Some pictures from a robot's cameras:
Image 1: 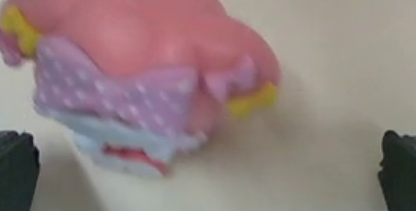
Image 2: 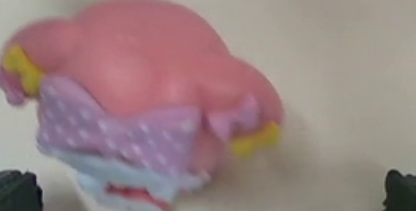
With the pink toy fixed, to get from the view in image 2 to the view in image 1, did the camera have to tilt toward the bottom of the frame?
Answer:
yes
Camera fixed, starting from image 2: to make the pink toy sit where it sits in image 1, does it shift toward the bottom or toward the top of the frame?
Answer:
toward the top
